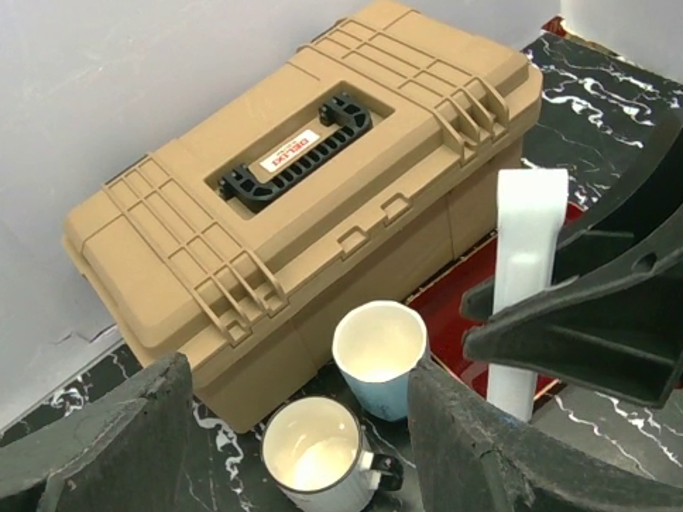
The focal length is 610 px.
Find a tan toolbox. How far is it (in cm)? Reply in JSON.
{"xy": [289, 216], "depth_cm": 49.9}
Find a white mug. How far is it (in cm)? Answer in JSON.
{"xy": [323, 467], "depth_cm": 50.4}
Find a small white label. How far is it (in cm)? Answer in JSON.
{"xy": [289, 150], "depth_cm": 57.4}
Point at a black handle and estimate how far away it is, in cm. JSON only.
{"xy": [385, 463], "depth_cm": 49.6}
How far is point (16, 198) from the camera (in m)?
0.621
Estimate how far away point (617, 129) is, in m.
0.744
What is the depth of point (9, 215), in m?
0.626
